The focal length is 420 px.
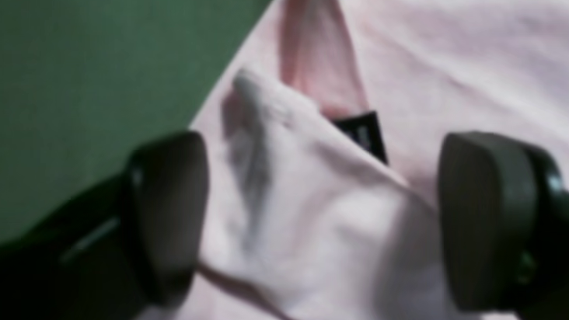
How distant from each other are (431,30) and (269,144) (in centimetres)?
6.4

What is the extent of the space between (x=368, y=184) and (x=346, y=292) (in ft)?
0.10

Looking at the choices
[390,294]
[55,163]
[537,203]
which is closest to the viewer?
[537,203]

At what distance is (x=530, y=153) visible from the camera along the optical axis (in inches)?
2.99

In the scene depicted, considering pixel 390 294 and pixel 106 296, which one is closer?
pixel 106 296

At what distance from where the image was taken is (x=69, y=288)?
0.07 metres

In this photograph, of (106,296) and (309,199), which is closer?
(106,296)

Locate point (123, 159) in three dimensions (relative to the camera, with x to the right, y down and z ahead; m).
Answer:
(-0.048, 0.000, 0.134)

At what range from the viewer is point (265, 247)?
0.369 feet

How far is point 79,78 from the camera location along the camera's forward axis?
5.47 inches

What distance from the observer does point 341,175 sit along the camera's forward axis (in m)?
0.11

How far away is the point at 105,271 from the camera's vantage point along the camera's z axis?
2.96 inches

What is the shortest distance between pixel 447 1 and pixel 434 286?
87 millimetres

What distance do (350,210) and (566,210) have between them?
5.5 cm

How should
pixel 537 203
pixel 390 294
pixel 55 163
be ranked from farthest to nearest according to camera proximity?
pixel 55 163 > pixel 390 294 > pixel 537 203

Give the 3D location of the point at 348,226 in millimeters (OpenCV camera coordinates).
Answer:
(18, 18, 112)

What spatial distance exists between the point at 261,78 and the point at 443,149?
53mm

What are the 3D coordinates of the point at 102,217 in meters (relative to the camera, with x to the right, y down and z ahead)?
(-0.031, 0.010, 0.075)

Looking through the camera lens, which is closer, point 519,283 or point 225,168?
point 519,283

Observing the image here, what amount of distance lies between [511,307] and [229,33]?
0.365 ft

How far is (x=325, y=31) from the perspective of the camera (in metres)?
0.13

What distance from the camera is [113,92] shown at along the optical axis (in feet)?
0.45

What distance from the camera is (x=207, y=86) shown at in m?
0.14
